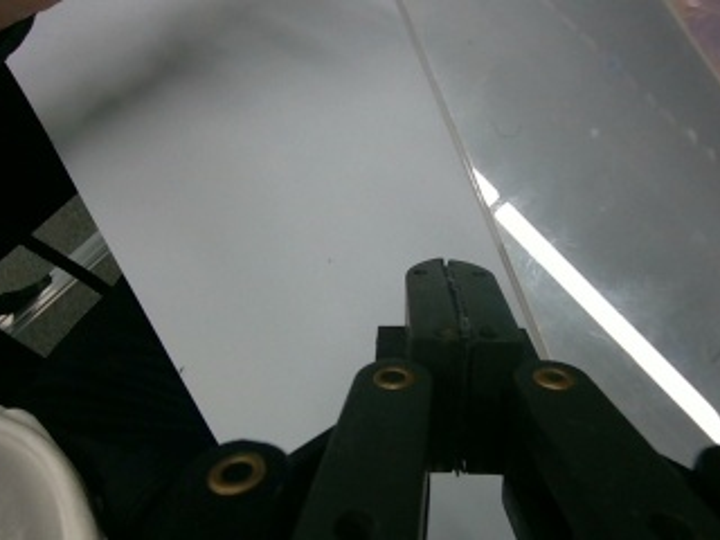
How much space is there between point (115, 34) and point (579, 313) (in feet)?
1.149

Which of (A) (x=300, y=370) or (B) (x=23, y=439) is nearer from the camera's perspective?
(A) (x=300, y=370)

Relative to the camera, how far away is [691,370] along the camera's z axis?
0.117m

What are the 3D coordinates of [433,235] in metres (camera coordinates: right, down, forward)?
(0.025, -0.012, 0.167)

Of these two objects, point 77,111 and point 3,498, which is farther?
point 77,111

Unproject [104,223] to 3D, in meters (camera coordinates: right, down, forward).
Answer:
(-0.123, -0.022, 0.248)

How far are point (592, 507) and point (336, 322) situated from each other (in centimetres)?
12.4

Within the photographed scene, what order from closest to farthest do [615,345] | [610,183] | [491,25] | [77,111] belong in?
[615,345] < [610,183] < [491,25] < [77,111]

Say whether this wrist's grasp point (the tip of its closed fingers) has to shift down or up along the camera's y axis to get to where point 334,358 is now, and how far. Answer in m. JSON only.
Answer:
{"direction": "down", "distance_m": 0.023}

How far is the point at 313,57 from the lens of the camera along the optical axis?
0.790 feet

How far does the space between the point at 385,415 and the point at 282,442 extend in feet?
0.333

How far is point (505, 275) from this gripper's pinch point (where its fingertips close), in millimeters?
47

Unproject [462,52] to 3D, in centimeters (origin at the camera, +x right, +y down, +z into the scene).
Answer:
(4.3, -9.1, 20.1)

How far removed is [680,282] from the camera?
0.127 metres

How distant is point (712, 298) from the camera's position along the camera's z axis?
0.400 feet

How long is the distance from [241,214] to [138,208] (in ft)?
0.212

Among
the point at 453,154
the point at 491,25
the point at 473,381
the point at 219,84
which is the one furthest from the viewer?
the point at 219,84

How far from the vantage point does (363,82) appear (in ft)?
0.714

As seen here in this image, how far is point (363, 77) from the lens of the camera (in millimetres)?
219

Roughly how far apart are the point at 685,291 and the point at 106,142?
287mm

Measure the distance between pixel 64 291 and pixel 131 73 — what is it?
1.317 m

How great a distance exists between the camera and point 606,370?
0.125 metres

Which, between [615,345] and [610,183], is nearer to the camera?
[615,345]

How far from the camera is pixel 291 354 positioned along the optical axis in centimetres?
16.9

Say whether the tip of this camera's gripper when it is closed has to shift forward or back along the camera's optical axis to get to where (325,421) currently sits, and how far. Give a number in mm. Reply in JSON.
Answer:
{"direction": "forward", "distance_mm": 41}

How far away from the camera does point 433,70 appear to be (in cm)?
20.4

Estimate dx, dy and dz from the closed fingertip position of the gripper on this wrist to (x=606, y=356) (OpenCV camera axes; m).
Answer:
(0.048, 0.017, 0.016)
